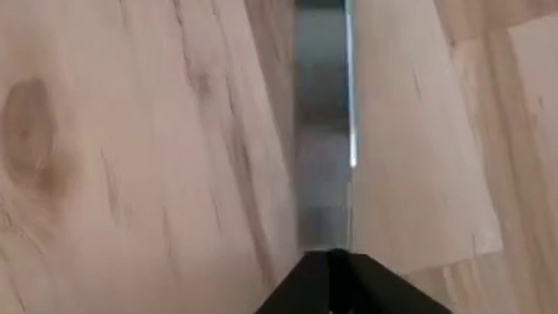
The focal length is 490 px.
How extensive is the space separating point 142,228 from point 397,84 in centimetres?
7.0

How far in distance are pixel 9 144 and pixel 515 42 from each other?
0.414 feet

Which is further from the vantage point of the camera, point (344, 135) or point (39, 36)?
point (39, 36)

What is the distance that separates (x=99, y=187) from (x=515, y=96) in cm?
10.1

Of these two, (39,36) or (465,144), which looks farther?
(39,36)

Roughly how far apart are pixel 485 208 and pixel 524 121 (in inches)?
0.83

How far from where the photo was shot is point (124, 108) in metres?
0.12

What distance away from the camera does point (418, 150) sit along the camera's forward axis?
0.11 metres

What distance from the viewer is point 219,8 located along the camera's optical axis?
0.397ft

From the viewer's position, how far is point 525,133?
0.348ft

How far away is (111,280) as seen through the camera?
0.397ft

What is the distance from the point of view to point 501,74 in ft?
0.35

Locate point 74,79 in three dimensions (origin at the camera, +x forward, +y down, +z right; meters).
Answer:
(0.126, -0.019, -0.052)

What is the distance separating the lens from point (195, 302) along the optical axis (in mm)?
117

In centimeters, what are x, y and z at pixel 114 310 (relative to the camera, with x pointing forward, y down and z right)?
(12.0, 3.8, -4.1)

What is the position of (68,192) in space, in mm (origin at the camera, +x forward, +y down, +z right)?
(125, 9, -53)

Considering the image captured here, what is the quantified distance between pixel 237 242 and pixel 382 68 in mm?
53

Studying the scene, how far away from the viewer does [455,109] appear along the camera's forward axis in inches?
4.30

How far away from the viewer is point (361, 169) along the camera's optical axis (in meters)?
0.11

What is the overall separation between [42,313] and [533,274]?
0.12 meters
